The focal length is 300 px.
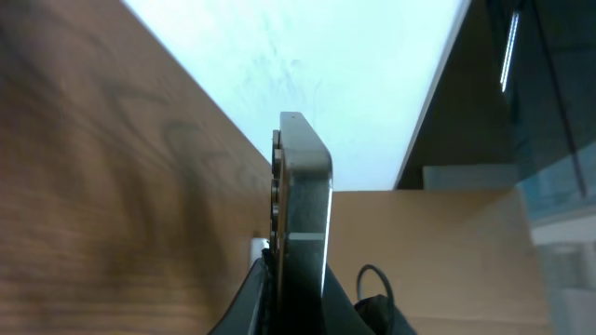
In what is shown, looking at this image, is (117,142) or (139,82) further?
(139,82)

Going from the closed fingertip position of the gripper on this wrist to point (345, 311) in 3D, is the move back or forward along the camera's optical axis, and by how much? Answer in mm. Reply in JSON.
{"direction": "back", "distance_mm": 32}

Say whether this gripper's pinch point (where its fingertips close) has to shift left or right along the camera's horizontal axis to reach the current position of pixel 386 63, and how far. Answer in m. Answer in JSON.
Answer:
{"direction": "right", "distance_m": 0.116}

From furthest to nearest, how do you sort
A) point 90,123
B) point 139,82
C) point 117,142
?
1. point 139,82
2. point 117,142
3. point 90,123

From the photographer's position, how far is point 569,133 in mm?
2483

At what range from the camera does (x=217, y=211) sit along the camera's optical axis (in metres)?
0.53

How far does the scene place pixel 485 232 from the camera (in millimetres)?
954

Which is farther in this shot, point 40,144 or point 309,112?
point 309,112

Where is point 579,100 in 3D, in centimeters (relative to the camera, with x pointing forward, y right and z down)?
(252.1, 235.1, -57.2)

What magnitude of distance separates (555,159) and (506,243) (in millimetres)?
2196

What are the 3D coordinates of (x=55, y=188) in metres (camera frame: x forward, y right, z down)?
(0.244, -0.200, 0.017)

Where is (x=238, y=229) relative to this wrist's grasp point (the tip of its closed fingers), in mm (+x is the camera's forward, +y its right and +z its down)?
(522, -124, 92)

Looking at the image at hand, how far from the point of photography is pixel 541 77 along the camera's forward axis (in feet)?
8.73

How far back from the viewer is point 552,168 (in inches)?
104.11

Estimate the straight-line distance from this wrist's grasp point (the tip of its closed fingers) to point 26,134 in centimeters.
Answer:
24.8

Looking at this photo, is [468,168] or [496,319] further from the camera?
[468,168]

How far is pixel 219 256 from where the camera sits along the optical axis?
525 millimetres

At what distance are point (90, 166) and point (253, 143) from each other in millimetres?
435

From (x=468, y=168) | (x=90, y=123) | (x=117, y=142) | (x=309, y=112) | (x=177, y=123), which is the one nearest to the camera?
(x=90, y=123)

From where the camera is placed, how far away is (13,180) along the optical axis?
8.45 inches

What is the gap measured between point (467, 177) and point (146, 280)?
1012 millimetres

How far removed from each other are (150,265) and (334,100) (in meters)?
0.36

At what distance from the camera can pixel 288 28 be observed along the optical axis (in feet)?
1.16

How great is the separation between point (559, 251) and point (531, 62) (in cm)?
172.0

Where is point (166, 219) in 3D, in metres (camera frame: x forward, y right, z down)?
(0.385, -0.171, 0.065)

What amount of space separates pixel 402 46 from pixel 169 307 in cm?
44.3

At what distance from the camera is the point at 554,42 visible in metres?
2.64
